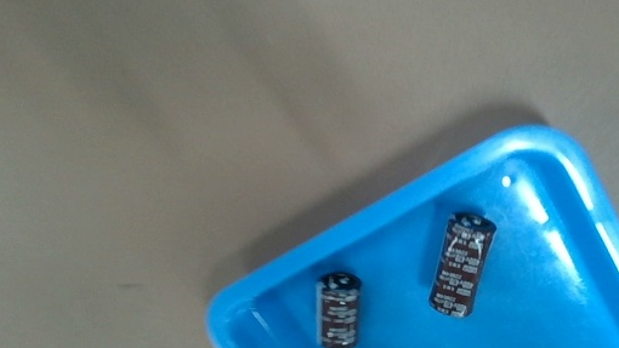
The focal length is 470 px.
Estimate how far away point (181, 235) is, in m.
0.339
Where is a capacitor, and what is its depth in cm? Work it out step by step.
Location: (470, 232)
Edge pixels: (446, 314), (475, 215)
Apparent size = √((475 - 446)² + (314 - 215)²) = 103 px
Actual size ≈ 6.8 cm
Distance = focal length × actual size / apparent size = 470 × 6.8 / 103 = 31.0 cm
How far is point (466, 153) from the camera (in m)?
0.262
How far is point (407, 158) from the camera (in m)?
0.301
